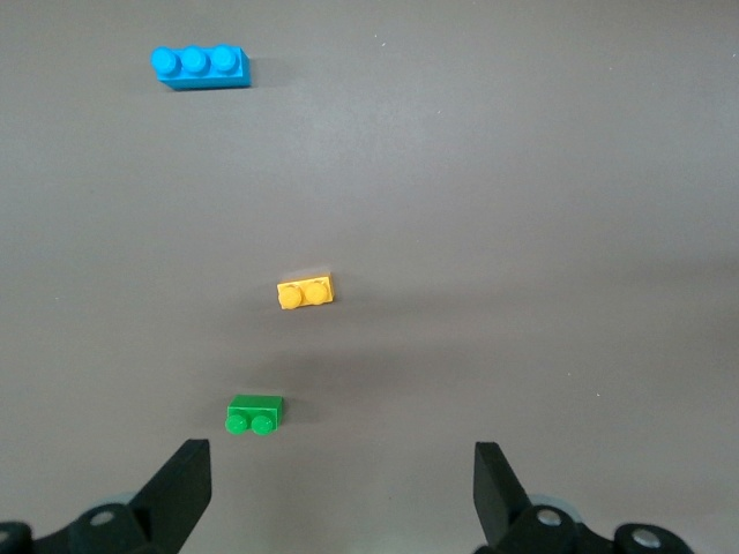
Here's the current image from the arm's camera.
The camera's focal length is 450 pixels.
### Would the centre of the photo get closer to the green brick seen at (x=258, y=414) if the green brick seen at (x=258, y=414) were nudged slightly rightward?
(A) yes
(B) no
A

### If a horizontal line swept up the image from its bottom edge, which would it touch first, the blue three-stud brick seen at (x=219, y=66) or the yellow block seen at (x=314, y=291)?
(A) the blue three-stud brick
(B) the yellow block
B

